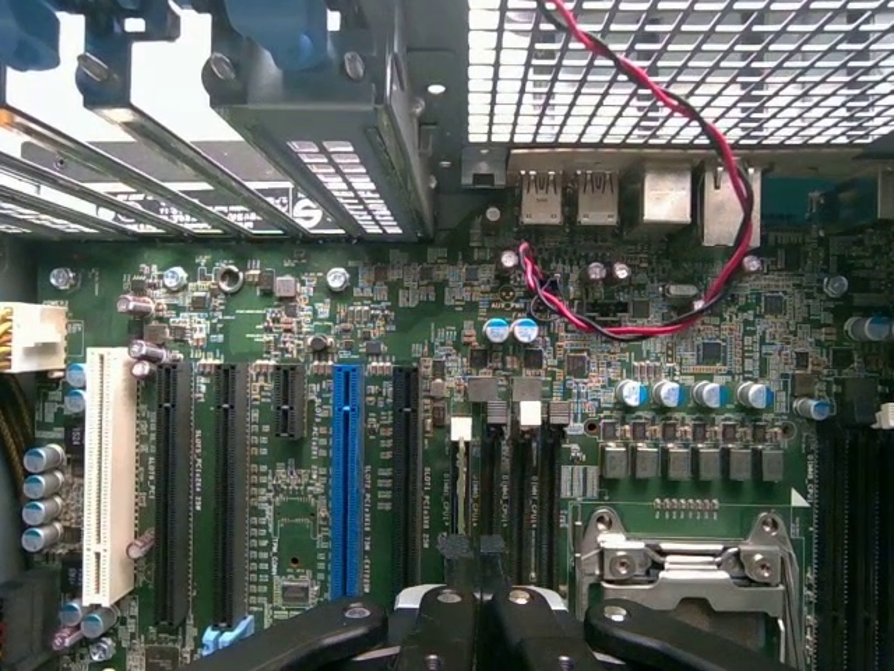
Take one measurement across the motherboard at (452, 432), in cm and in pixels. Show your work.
Actual span ~ 27.6 cm
Endpoints: (36, 435), (820, 431)
Span in the image = sqrt((820 - 36)**2 + (435 - 431)**2) = 784 px
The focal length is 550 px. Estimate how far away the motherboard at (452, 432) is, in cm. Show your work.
Distance = focal length * actual span / span in the image = 550 * 27.6 / 784 = 19.4 cm
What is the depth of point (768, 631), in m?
0.18
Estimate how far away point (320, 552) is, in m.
0.19
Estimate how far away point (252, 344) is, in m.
0.20
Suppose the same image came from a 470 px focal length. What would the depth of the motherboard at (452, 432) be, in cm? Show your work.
Distance = focal length * actual span / span in the image = 470 * 27.6 / 784 = 16.5 cm
